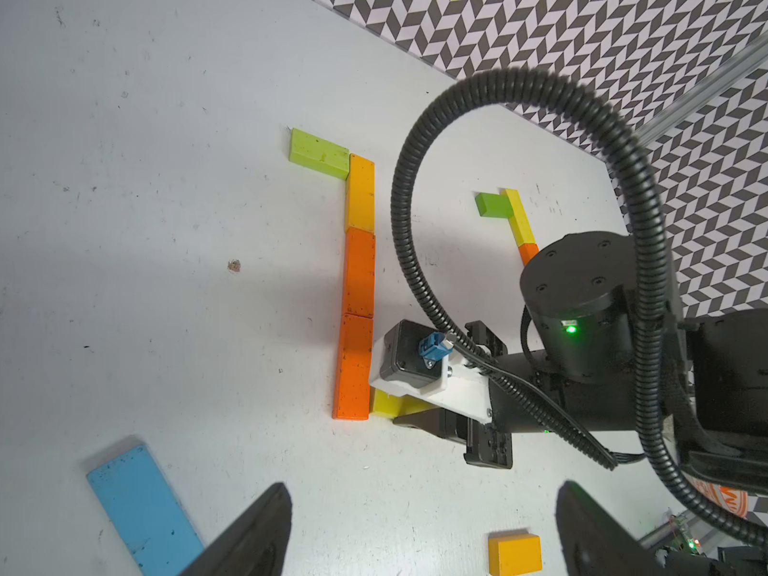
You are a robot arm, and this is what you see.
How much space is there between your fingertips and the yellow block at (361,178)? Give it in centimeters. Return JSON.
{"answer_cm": 32.7}

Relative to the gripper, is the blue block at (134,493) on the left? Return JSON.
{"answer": true}

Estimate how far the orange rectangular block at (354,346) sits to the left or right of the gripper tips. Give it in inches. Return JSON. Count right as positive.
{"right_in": -1.9}

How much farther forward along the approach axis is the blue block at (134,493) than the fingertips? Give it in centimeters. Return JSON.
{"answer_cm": 6.9}

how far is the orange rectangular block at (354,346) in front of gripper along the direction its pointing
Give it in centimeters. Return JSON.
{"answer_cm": 18.7}

